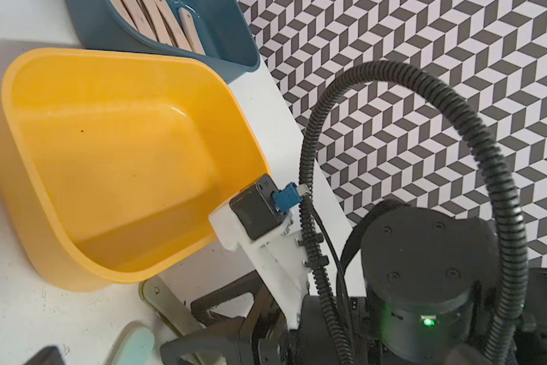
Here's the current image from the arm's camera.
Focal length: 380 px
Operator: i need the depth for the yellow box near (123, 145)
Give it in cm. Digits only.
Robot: 36.9
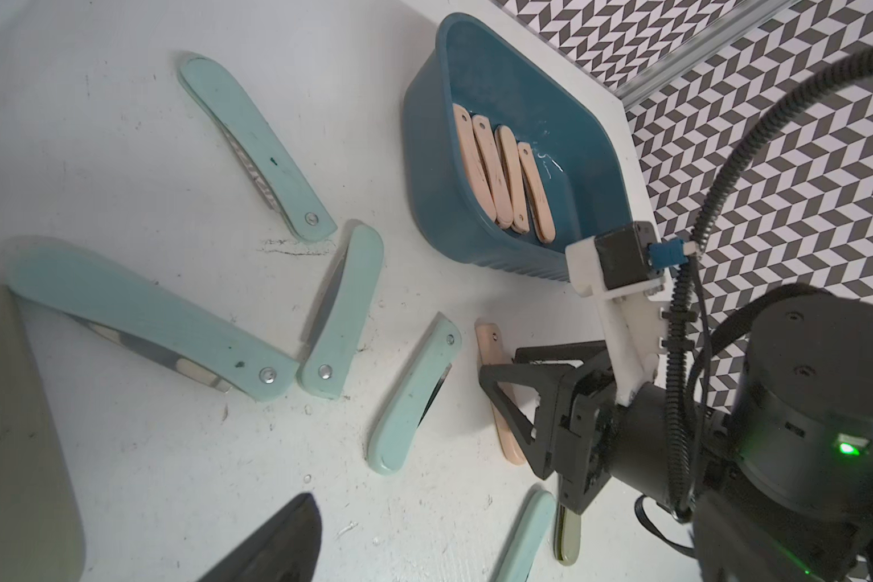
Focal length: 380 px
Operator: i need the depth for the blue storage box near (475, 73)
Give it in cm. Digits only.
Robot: 31.6
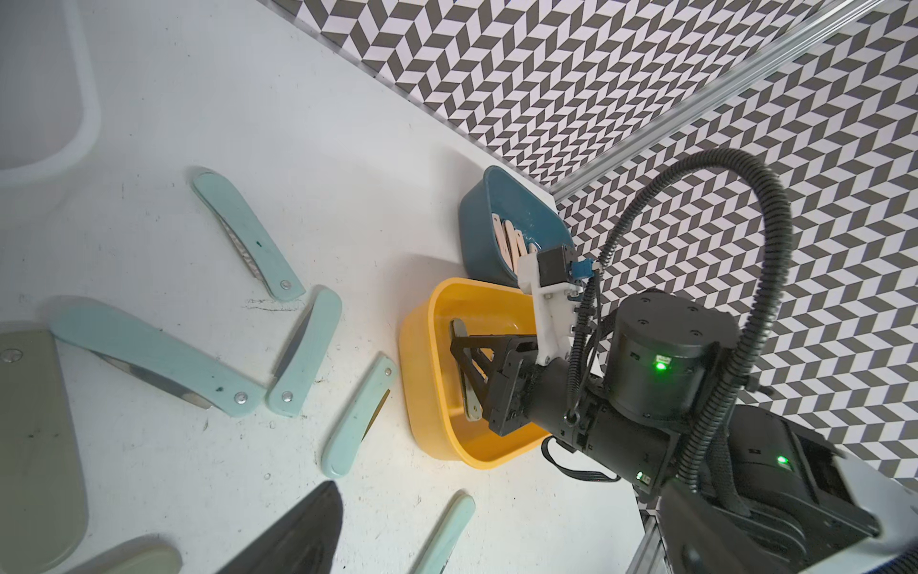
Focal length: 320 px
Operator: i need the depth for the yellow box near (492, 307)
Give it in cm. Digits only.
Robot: 41.3
